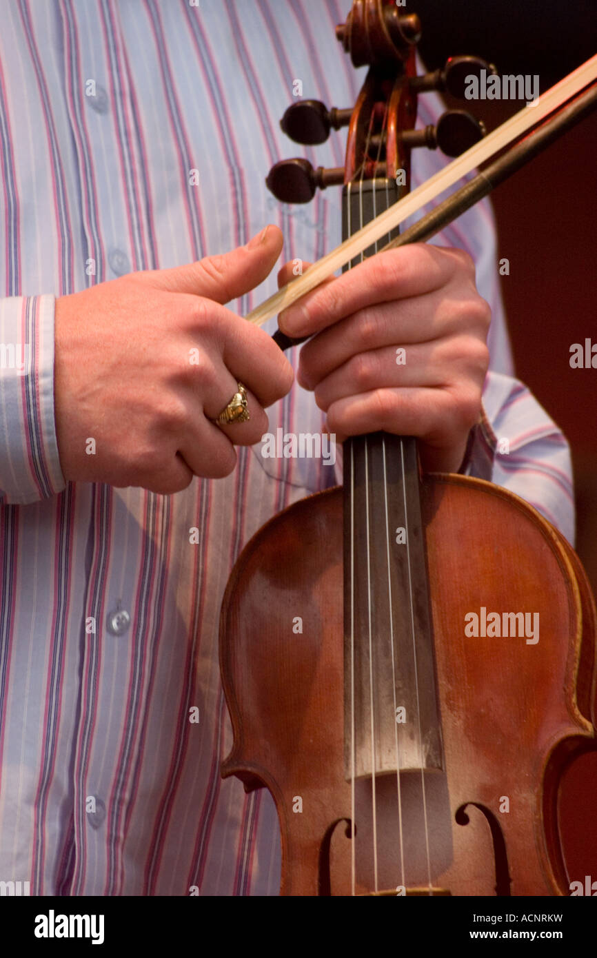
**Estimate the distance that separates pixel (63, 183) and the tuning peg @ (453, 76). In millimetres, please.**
209 mm

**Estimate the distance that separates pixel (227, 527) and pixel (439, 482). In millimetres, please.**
139 mm

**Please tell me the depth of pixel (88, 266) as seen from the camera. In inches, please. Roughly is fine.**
29 in

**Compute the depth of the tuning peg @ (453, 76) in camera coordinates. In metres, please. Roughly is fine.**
0.69 m

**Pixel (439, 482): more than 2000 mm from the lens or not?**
no

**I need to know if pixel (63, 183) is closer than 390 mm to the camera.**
no

